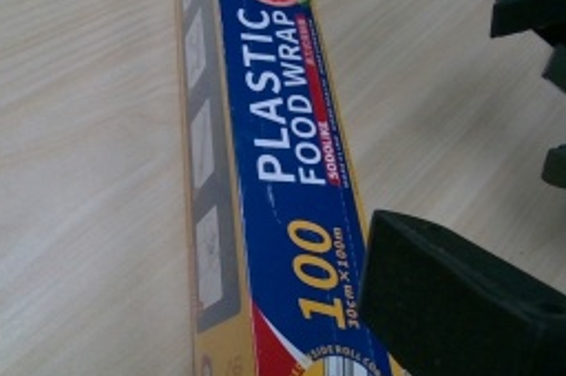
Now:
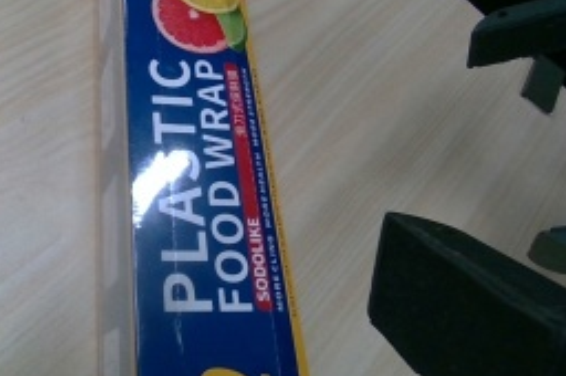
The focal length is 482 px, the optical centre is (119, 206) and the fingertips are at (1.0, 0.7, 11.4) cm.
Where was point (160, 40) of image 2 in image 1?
out of view
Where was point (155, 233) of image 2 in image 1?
[248, 128]
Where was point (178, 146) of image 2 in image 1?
[263, 69]
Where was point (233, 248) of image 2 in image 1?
[308, 141]
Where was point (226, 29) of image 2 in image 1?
out of view
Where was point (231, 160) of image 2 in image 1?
[303, 81]
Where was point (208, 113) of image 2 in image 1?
[285, 48]
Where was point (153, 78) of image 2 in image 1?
[241, 21]
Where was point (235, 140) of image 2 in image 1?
[306, 67]
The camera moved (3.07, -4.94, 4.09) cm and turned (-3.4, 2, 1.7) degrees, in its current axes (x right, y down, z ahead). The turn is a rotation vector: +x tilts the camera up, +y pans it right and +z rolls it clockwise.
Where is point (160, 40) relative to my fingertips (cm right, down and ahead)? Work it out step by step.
Match in image 1: out of view, so can't triangulate
Depth by eye ≈ 16.4 cm
Right of the camera = (x - centre x) · depth / focal length = (160 - 119) · 16.4 / 482 = 1.4 cm
Down from the camera = (y - centre y) · depth / focal length = (40 - 206) · 16.4 / 482 = -5.6 cm
From the fingertips = (right, down, depth) - fingertips = (1.4, -5.6, 16.4) - (1.0, 0.7, 11.4) = (0.4, -6.3, 5.0) cm
If I closed now, would that point be between the fingertips? no
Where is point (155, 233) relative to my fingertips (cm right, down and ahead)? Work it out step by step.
Match in image 1: (248, 128)
Lens distortion: small
With the camera's turn undone = (248, 128) rotated by (3.4, -2, -1.7) degrees = (229, 96)
Shift in y = 96 - 233 = -137 px
Pixels from centre = 96 - 206 = -110 px
Depth = (focal length · move down - pixels from centre · move ahead) / shift = (482 · (-4.94) - (-110) · 4.09) / (-137) = (-2381.08 - (-449.9)) / (-137) = -1931.18 / (-137) = 14.1 cm
Right of the camera = (x - centre x) · depth / focal length = (155 - 119) · 14.1 / 482 = 1.1 cm
Down from the camera = (y - centre y) · depth / focal length = (233 - 206) · 14.1 / 482 = 0.8 cm
From the fingertips = (right, down, depth) - fingertips = (1.1, 0.8, 14.1) - (1.0, 0.7, 11.4) = (0.1, 0.1, 2.7) cm
If I closed now, would that point be between the fingertips? no
